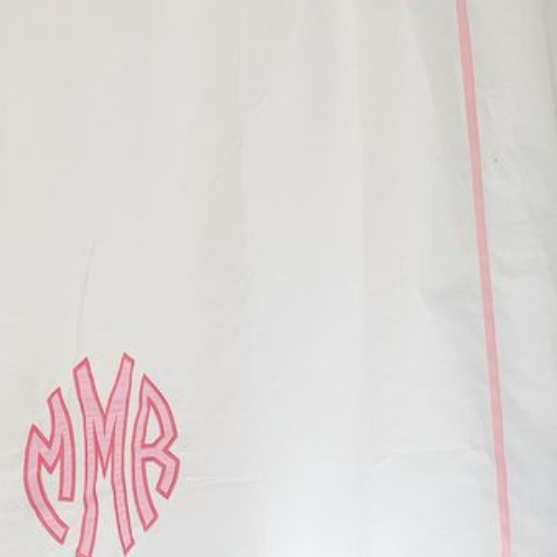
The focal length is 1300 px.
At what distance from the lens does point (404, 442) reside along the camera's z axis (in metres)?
1.55

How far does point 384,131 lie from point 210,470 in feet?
1.44

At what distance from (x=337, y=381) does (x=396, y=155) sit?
0.88 ft

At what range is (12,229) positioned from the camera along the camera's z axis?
4.09 ft

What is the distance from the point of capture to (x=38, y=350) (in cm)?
127

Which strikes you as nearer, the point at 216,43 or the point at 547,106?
the point at 216,43

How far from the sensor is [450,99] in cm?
156

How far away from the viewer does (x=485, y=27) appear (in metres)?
1.59

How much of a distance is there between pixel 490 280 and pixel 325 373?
263 mm

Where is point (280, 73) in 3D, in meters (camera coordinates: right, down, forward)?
(0.00, -0.22, 1.43)

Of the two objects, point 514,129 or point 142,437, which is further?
point 514,129

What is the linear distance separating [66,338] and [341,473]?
39 centimetres

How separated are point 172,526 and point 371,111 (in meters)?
0.52

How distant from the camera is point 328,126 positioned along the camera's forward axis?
4.83 feet

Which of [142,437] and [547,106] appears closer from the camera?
[142,437]

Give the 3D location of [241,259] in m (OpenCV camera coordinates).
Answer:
(-0.04, -0.02, 1.41)

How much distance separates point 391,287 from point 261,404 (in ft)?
0.72

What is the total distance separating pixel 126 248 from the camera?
132 centimetres

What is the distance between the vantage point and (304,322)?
1462mm

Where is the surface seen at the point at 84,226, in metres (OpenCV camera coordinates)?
(-0.19, -0.05, 1.29)

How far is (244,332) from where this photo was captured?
142 cm
